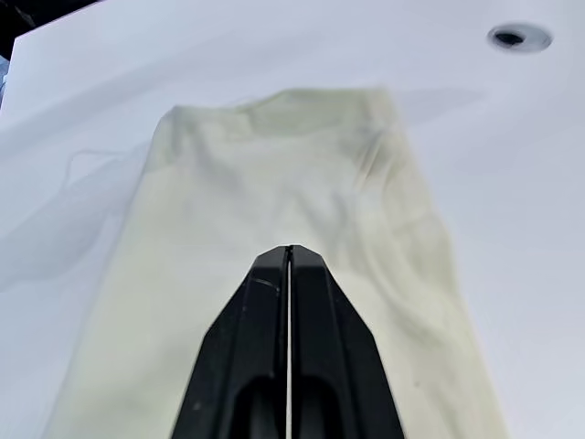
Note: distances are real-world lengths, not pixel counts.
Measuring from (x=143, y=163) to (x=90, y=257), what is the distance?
10.3 centimetres

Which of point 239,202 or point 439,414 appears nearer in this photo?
point 439,414

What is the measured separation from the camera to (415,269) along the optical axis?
174mm

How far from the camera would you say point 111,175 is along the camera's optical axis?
0.271 metres

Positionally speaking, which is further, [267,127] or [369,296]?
[267,127]

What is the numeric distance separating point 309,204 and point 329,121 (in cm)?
10.0

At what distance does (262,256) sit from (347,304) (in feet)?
0.101

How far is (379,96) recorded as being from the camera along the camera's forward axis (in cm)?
27.0

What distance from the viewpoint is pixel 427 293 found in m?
0.165

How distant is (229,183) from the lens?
23.1 cm

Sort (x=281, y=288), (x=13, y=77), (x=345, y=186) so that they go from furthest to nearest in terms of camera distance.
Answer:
(x=13, y=77), (x=345, y=186), (x=281, y=288)

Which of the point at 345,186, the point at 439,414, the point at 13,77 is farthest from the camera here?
the point at 13,77

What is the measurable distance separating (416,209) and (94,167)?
0.305 meters

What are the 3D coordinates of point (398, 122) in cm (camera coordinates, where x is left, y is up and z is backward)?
(-9.5, 10.1, -24.7)

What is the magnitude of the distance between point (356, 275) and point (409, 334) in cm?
4.4

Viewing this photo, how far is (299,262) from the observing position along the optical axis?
0.081 meters

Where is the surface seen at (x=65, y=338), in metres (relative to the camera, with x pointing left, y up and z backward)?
(0.152, -0.069, -0.185)

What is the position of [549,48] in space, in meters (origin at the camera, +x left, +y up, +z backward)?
(-0.264, 0.191, -0.276)

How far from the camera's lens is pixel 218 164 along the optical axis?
245mm

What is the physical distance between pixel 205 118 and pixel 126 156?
88 mm

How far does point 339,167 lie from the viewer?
0.226 m

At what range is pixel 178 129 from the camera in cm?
28.5

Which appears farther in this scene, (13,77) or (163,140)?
(13,77)
